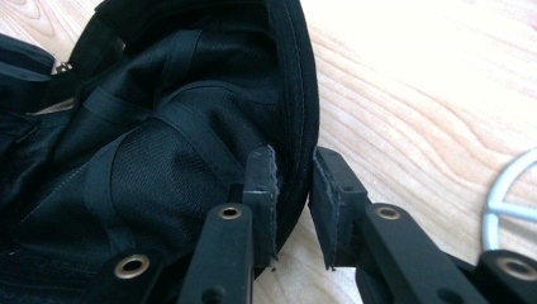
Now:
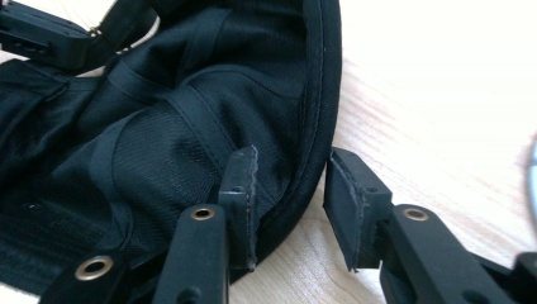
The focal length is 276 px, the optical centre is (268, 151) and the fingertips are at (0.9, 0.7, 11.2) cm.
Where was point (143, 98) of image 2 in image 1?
[125, 121]
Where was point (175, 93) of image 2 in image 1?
[162, 110]
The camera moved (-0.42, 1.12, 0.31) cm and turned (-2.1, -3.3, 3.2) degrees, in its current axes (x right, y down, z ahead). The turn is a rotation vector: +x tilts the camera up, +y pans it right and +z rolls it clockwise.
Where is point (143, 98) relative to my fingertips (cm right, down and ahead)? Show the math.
Same point in image 1: (125, 121)
Lens distortion: small
Without the rotation = (125, 121) rotated by (2.1, 3.3, -3.2) degrees = (142, 119)
Parallax in y = 119 - 98 = 21 px
Pixels from centre = 119 - 151 = -32 px
Depth = (focal length * move down - pixels from centre * move ahead) / parallax = (276 * 1.12 - (-32) * 0.31) / 21 = (309.12 - (-9.92)) / 21 = 319.04 / 21 = 15.2 cm
Right of the camera = (x - centre x) * depth / focal length = (143 - 268) * 15.2 / 276 = -6.9 cm
Down from the camera = (y - centre y) * depth / focal length = (98 - 151) * 15.2 / 276 = -2.9 cm
From the fingertips = (right, down, depth) - fingertips = (-6.9, -2.9, 15.2) - (0.9, 0.7, 11.2) = (-7.8, -3.6, 4.0) cm
Between the fingers? no
